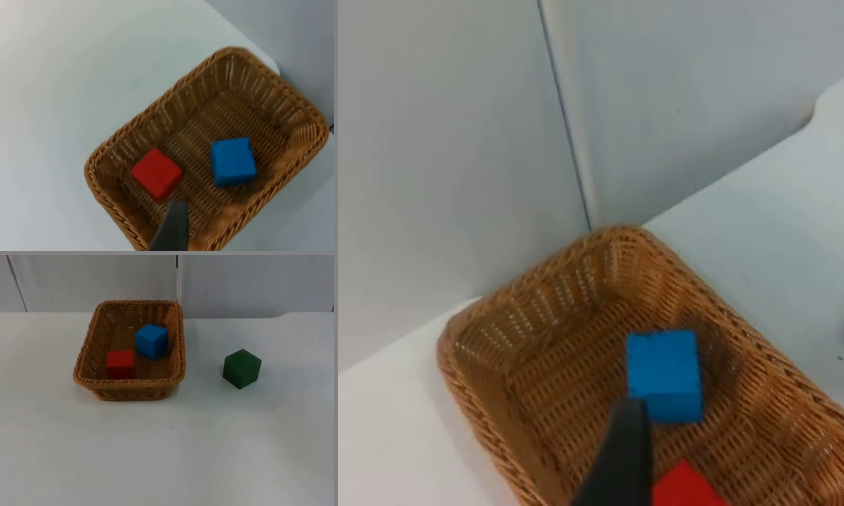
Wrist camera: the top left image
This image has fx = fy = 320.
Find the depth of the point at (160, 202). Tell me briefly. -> The camera is 43.3 cm from the point at (160, 202).
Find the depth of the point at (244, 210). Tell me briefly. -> The camera is 38.5 cm from the point at (244, 210).
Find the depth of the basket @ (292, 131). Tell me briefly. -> The camera is 46.4 cm from the basket @ (292, 131).
